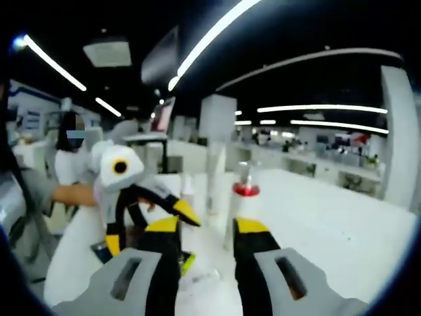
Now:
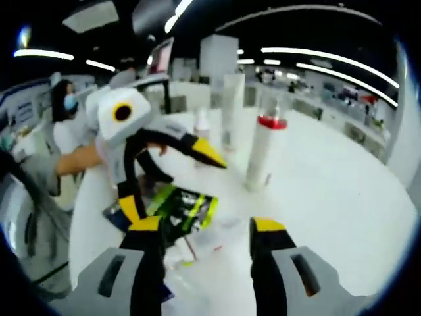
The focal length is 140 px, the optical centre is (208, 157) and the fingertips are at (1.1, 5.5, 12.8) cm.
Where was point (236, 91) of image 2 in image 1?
[218, 160]
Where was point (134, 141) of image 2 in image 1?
[127, 193]
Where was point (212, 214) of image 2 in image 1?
[188, 268]
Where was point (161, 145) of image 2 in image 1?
[150, 202]
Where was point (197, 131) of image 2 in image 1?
[182, 195]
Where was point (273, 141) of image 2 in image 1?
[245, 206]
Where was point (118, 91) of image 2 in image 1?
[119, 147]
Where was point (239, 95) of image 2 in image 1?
[220, 164]
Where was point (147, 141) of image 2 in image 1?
[138, 196]
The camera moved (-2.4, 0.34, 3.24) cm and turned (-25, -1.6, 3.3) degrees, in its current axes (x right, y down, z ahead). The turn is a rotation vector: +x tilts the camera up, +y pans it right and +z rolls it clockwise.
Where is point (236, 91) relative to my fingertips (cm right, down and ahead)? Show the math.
Same point in image 1: (218, 160)
Lens distortion: too large to triangulate
Estimated depth: about 21.4 cm
Right of the camera: about 4.7 cm
Down from the camera: about -11.2 cm
From the fingertips = (right, down, depth) - fingertips = (4.7, -11.2, 21.4) - (1.1, 5.5, 12.8) = (3.6, -16.7, 8.6) cm
Would the fingertips close on that exact spot? no
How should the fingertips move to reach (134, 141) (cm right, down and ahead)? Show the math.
Same point in image 1: (127, 193)
Lens distortion: too large to triangulate
Estimated depth: about 17.8 cm
Right of the camera: about -10.5 cm
Down from the camera: about -2.4 cm
From the fingertips = (right, down, depth) - fingertips = (-10.5, -2.4, 17.8) - (1.1, 5.5, 12.8) = (-11.6, -7.9, 5.0) cm
Would the fingertips close on that exact spot? no
